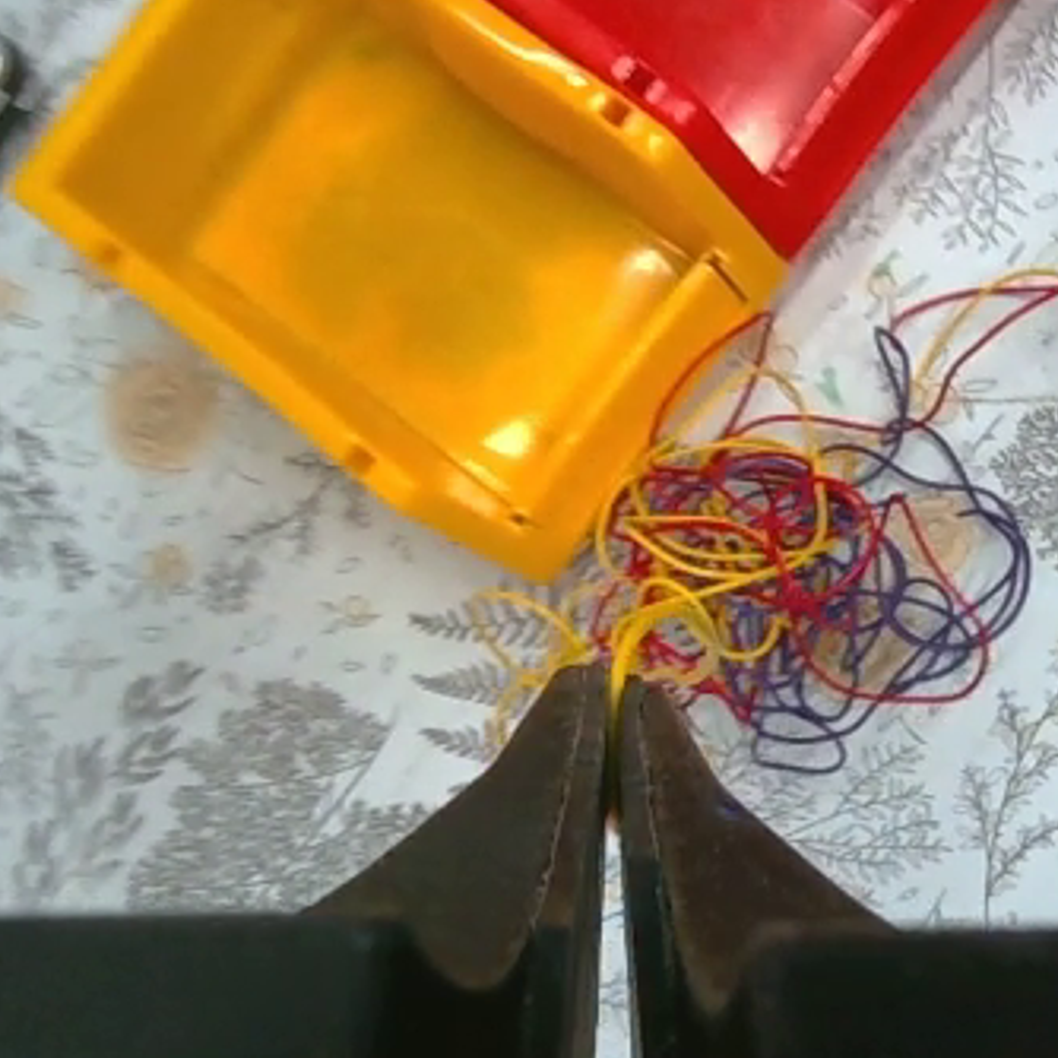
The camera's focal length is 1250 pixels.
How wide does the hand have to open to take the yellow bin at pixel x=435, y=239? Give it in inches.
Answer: 4.6 in
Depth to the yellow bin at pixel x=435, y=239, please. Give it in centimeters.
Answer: 40.1 cm
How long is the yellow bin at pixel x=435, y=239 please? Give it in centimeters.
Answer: 17.4 cm
